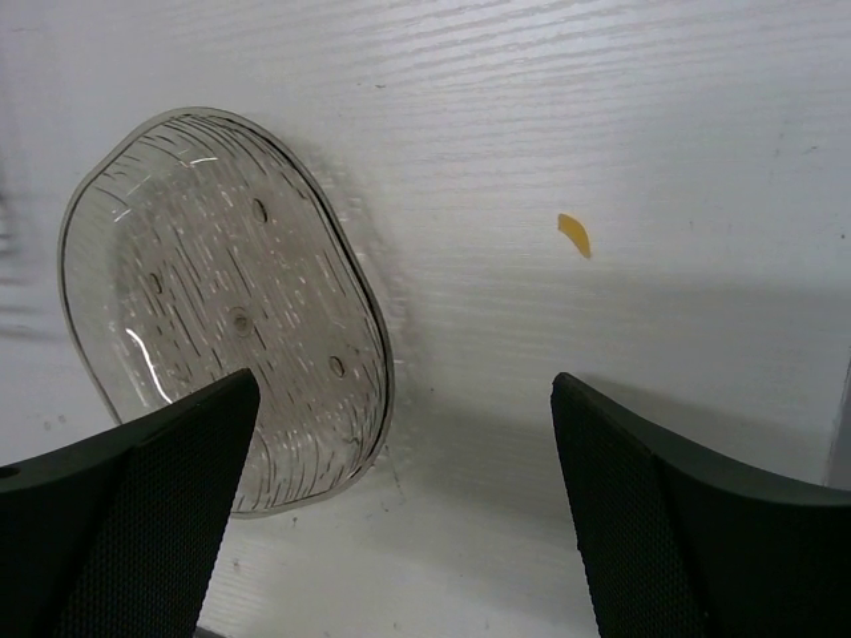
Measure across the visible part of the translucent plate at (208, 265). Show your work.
Physical size ≈ 15.2 cm
Edges: (132, 134), (314, 497)
Size in the image = √((314 - 132)² + (497 - 134)²) = 406 px
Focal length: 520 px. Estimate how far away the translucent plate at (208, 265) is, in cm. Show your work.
Distance = focal length × physical size / size in the image = 520 × 15.2 / 406 = 19.5 cm
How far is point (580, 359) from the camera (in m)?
0.160
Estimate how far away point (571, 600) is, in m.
0.183
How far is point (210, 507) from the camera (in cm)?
11.7
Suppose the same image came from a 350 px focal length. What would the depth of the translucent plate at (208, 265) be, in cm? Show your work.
Distance = focal length × physical size / size in the image = 350 × 15.2 / 406 = 13.1 cm
